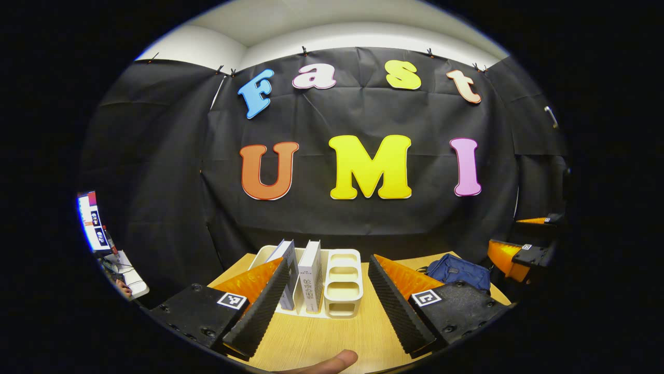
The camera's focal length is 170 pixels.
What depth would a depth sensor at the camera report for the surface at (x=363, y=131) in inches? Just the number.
22.7
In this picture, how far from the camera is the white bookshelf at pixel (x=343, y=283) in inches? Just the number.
14.0
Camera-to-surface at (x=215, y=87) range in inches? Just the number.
24.2
